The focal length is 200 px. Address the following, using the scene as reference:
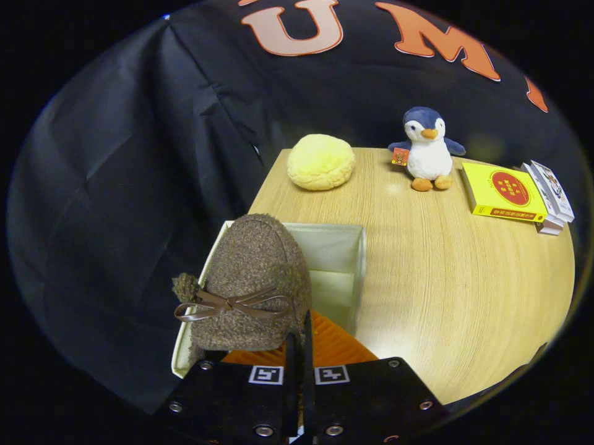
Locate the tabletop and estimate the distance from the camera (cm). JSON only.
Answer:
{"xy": [440, 278], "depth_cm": 29.9}

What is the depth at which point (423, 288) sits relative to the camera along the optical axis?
0.300 m

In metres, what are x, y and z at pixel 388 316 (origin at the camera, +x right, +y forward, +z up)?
(0.157, 0.288, -0.184)

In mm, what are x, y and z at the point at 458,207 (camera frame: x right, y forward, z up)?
(384, 372, 45)

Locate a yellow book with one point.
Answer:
[502,193]

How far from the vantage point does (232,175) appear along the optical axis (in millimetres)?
958

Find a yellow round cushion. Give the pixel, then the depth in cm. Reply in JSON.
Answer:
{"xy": [320, 162], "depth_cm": 44.1}

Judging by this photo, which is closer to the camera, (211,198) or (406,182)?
(406,182)

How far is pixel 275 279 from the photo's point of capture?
13.1 cm

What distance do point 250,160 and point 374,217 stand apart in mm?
745

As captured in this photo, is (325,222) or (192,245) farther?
(192,245)

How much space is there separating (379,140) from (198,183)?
822mm

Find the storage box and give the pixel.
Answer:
(338,259)

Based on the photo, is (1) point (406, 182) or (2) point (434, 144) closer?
(2) point (434, 144)

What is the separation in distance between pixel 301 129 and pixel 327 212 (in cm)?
55.1

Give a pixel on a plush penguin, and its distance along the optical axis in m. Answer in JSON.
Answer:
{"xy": [427, 149], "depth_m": 0.372}

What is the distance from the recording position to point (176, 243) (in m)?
0.708

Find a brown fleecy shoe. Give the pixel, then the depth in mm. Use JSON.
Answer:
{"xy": [252, 278], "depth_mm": 130}

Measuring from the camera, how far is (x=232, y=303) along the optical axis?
4.43 inches

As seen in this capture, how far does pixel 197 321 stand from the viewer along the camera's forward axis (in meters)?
0.103

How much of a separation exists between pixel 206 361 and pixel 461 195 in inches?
22.89

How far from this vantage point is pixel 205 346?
0.292 feet

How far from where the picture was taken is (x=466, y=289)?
0.264 metres
